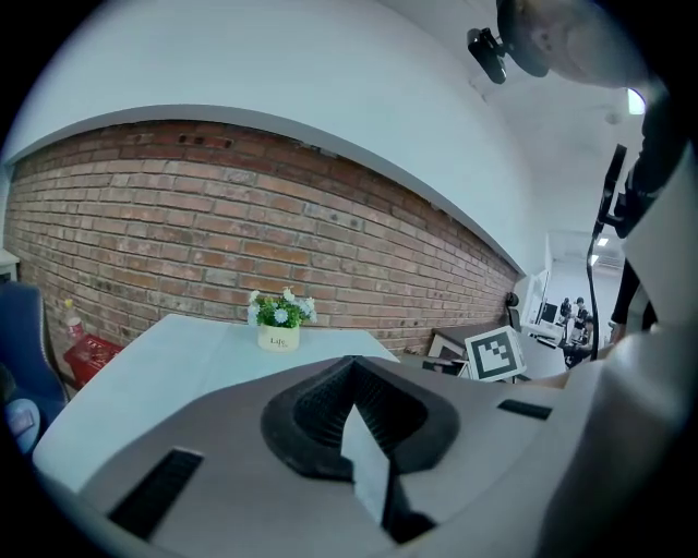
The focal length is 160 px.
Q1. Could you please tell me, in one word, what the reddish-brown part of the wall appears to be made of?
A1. Brick

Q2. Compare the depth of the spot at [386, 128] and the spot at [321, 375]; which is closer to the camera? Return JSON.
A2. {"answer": "spot at [321, 375]"}

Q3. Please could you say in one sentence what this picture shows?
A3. A fisheye view past a gripper's black parts shows a small potted plant with pale flowers on a white table in front of a brick wall, with a black-and-white square marker and part of a person to the right.

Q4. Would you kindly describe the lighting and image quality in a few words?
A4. Brightly lit, slightly soft, with fisheye distortion.

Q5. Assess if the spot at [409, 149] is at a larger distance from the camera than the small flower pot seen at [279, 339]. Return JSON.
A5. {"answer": true}

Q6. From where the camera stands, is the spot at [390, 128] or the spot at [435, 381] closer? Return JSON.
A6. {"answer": "spot at [435, 381]"}

